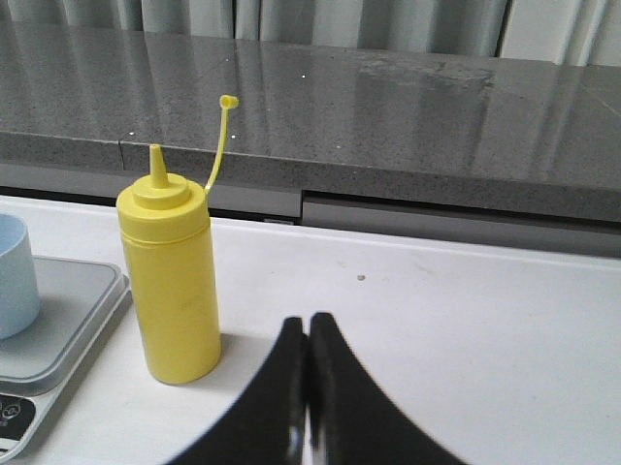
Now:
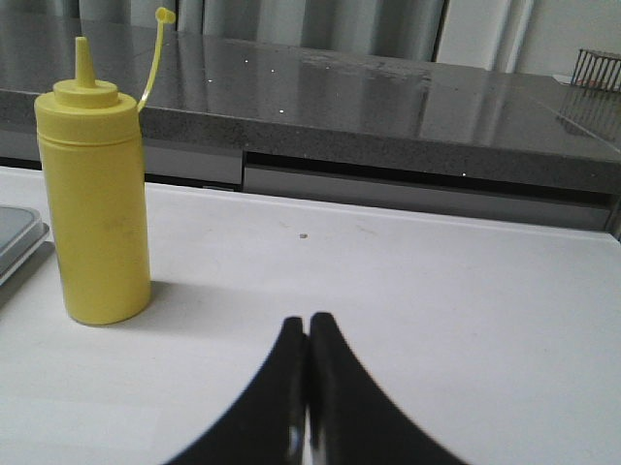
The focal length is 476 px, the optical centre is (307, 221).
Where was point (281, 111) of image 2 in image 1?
[338, 147]
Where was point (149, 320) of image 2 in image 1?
[220, 377]
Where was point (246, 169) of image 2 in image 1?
[305, 203]
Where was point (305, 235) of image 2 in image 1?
[363, 277]
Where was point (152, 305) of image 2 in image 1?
[222, 361]
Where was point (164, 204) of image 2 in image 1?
[229, 244]
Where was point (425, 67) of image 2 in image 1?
[488, 66]
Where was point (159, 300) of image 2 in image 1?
[228, 356]
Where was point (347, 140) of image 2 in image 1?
[405, 179]
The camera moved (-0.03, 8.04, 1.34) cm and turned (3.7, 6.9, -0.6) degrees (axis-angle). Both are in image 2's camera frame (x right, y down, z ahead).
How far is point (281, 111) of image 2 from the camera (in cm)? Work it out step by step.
Same point in image 1: (338, 147)
Lens distortion: small
With the camera's turn undone = (338, 147) rotated by (-3.7, -6.9, 0.6) degrees = (281, 178)
Parallax in y = 178 − 111 = 67 px
Pixels from centre = 178 − 221 = -43 px
Depth = (focal length × move down − pixels from centre × move ahead) / parallax = (476 × 8.04 − (-43) × 1.34) / 67 = (3827.04 − (-57.62)) / 67 = 3884.66 / 67 = 58.0 cm
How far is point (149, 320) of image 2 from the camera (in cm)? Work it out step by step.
Same point in image 1: (220, 377)
Lens distortion: small
With the camera's turn undone = (220, 377) rotated by (-3.7, -6.9, 0.6) degrees = (154, 416)
Parallax in y = 416 − 320 = 96 px
Pixels from centre = 416 − 221 = 195 px
Depth = (focal length × move down − pixels from centre × move ahead) / parallax = (476 × 8.04 − 195 × 1.34) / 96 = (3827.04 − 261.3) / 96 = 3565.74 / 96 = 37.1 cm
